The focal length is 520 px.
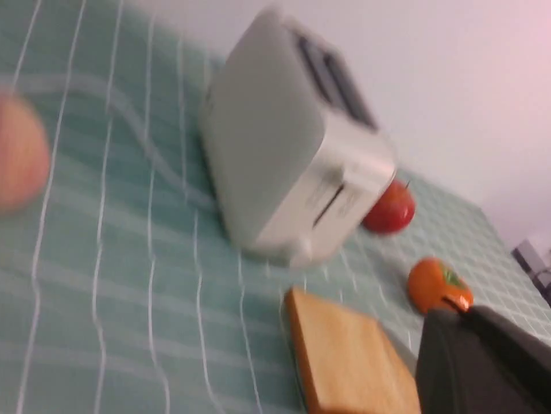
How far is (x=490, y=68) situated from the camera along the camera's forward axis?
961mm

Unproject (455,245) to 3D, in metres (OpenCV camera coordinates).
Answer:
(0.314, 0.067, 0.922)

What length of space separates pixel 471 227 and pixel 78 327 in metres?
0.875

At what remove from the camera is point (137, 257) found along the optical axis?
0.428 m

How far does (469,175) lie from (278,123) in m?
0.761

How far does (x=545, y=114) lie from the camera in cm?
105.4

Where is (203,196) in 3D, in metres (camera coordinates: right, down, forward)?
(-0.074, -0.010, 0.531)

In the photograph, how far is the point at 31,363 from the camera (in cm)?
31.9

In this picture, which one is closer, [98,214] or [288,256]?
[98,214]

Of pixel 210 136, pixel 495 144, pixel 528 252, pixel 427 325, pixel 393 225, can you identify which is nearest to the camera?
pixel 427 325

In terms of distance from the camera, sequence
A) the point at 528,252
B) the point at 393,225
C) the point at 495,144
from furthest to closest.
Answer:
the point at 528,252 > the point at 495,144 > the point at 393,225

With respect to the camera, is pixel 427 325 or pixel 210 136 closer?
pixel 427 325

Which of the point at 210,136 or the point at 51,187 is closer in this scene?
the point at 51,187

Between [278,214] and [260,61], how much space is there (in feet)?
0.569

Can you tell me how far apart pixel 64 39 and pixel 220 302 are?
32.3 cm

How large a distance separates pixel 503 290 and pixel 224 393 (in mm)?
686

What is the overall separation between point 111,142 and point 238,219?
0.144 metres

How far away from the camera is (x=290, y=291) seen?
478mm

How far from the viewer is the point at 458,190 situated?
116.0 centimetres

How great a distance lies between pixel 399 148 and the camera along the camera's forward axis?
105.8cm

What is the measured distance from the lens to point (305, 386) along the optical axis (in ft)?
1.397

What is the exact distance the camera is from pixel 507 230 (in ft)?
4.197

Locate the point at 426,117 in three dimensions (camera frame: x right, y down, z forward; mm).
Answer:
(290, -173, 1016)
